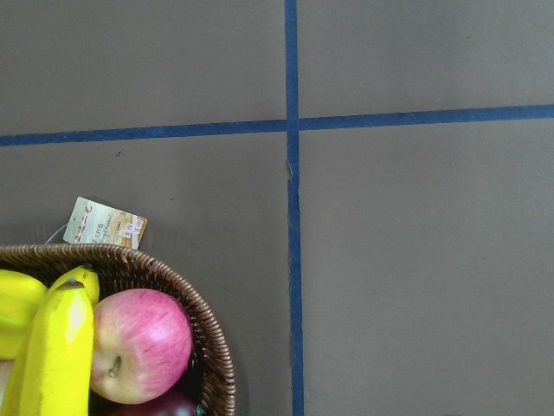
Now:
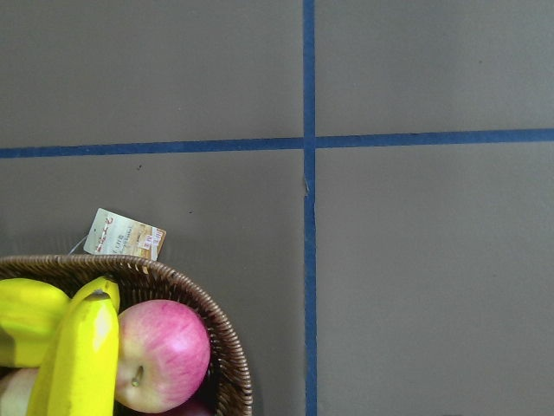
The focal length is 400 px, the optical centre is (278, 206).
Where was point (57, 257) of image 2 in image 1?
[34, 247]
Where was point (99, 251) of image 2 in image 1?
[78, 241]
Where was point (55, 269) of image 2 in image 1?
[33, 260]
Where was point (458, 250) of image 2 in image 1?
[446, 233]
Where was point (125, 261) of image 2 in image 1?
[102, 249]
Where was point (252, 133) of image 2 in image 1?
[233, 116]
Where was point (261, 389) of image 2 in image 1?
[247, 378]
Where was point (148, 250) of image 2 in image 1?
[129, 238]
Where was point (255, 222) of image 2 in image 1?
[238, 208]
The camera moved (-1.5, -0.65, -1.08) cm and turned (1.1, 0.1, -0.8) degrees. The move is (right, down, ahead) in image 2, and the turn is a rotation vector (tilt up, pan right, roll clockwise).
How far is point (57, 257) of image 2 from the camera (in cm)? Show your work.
In image 1: (34, 247)
Lens distortion: small
Corrected for the turn = (34, 247) rotated by (-1.1, -0.1, 0.8) degrees = (32, 251)
Parallax in x = 32 - 57 = -25 px
Pixels from centre = 32 - 278 = -246 px
Depth = (focal length * move right - pixels from centre * move ahead) / parallax = (400 * (-1.5) - (-246) * (-1.08)) / (-25) = (-600 - 265.68) / (-25) = -865.68 / (-25) = 34.6 cm
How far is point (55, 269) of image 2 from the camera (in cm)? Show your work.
In image 1: (33, 260)
Lens distortion: small
Corrected for the turn = (33, 260) rotated by (-1.1, -0.1, 0.8) degrees = (31, 264)
Parallax in x = 31 - 55 = -24 px
Pixels from centre = 31 - 278 = -247 px
Depth = (focal length * move right - pixels from centre * move ahead) / parallax = (400 * (-1.5) - (-247) * (-1.08)) / (-24) = (-600 - 266.76) / (-24) = -866.76 / (-24) = 36.1 cm
